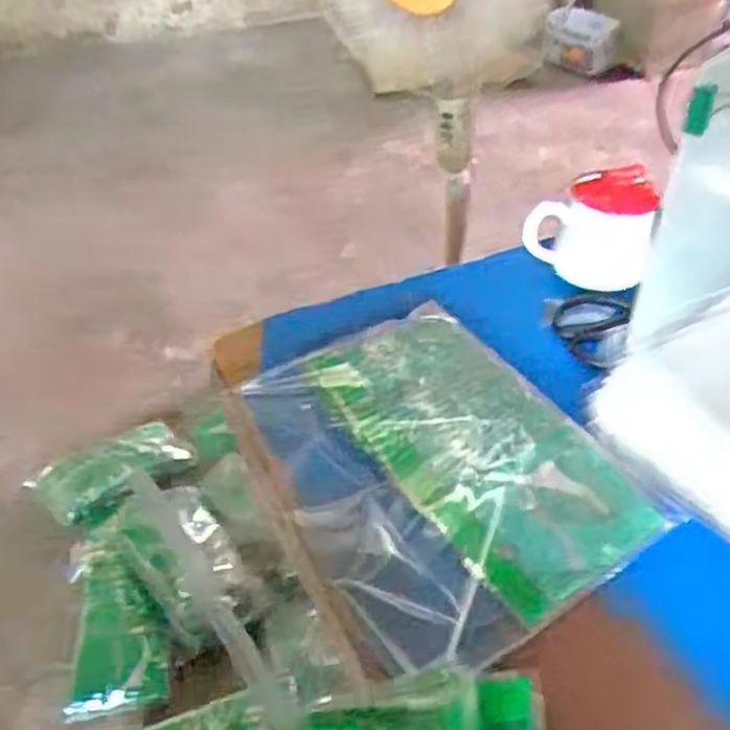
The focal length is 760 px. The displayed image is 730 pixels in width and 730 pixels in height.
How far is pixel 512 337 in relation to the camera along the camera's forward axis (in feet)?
2.294

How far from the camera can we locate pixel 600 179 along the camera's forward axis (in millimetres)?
689

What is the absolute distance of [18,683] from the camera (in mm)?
1228

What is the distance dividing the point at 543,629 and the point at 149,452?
1.178 m

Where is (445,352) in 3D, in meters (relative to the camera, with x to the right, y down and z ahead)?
(0.068, -0.010, 0.637)

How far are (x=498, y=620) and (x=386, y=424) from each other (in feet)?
0.586

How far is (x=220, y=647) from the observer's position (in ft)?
3.840

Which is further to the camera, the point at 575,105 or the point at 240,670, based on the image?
the point at 575,105

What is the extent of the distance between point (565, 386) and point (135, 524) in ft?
3.011

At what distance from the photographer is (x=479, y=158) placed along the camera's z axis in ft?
7.009

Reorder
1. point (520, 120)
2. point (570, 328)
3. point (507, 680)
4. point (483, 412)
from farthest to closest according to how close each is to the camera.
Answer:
point (520, 120) → point (570, 328) → point (483, 412) → point (507, 680)

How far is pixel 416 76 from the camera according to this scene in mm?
2004

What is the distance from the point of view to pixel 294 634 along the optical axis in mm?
1145

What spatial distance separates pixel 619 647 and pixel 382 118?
1857mm

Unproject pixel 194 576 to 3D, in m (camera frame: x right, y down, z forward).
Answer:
(-0.275, 0.344, 1.259)

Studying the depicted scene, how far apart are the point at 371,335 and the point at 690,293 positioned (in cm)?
31.4

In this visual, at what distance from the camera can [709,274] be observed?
27.52 inches

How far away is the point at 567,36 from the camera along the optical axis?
6.851 feet

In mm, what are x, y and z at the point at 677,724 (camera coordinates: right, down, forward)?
(182, 210, 427)

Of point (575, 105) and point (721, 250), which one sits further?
point (575, 105)

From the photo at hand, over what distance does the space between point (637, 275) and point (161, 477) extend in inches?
39.92

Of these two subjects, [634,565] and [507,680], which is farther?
[634,565]

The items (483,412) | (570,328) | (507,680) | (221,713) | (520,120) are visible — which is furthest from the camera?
(520,120)
